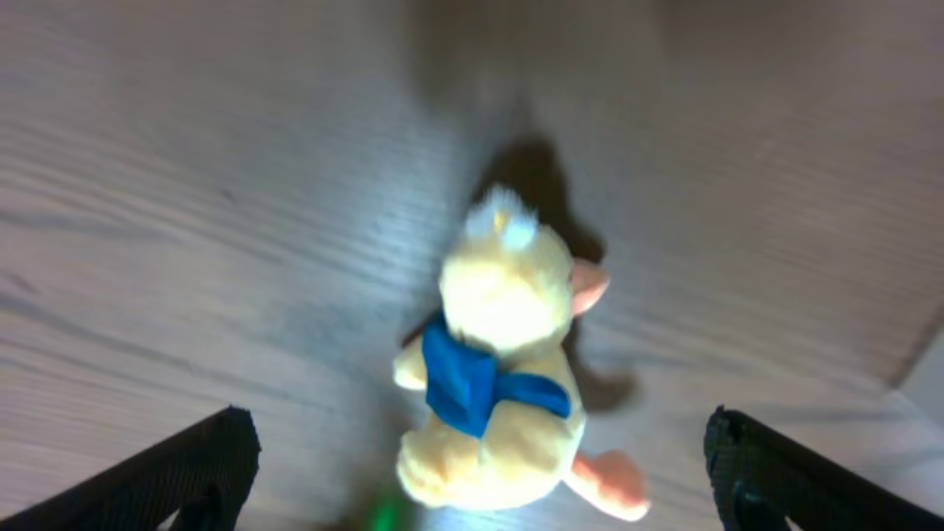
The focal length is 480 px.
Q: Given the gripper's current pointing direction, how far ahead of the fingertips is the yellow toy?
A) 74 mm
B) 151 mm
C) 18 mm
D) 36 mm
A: D)
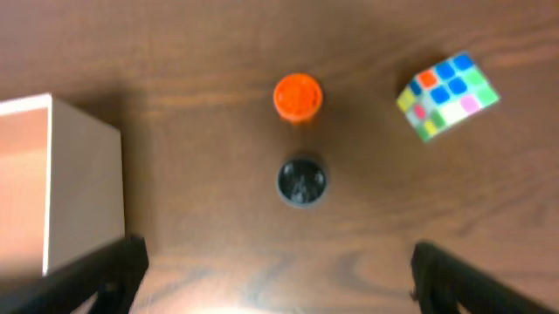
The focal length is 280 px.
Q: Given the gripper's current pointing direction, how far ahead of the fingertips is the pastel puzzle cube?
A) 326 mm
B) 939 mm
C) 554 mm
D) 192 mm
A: D)
